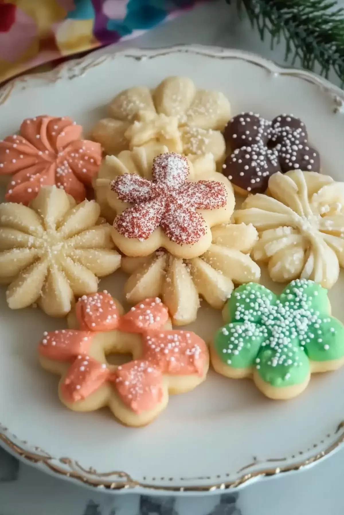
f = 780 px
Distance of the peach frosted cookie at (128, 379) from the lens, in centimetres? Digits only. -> 27.2
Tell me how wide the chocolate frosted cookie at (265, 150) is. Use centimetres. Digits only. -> 3.5
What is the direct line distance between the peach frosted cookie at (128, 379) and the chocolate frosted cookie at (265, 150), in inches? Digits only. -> 4.6
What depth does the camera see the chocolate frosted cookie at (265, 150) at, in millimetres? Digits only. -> 327
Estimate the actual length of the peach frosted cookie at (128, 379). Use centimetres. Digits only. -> 6.1
